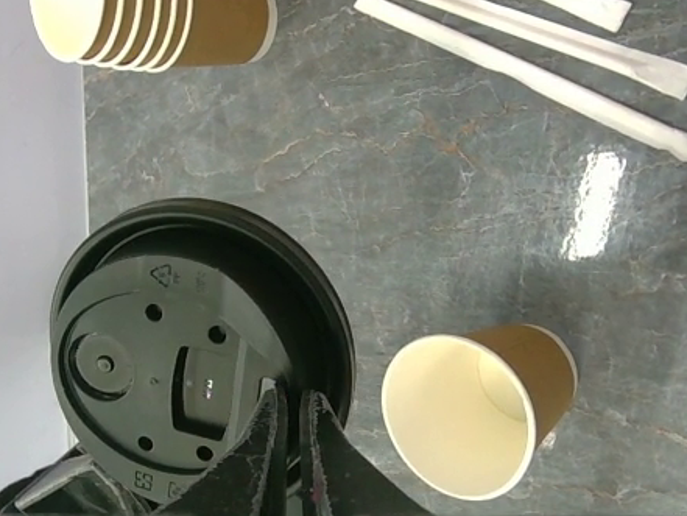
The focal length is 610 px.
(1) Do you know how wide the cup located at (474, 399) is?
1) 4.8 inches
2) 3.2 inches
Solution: 2
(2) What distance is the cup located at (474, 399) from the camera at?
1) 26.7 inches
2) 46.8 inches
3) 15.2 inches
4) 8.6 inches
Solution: 3
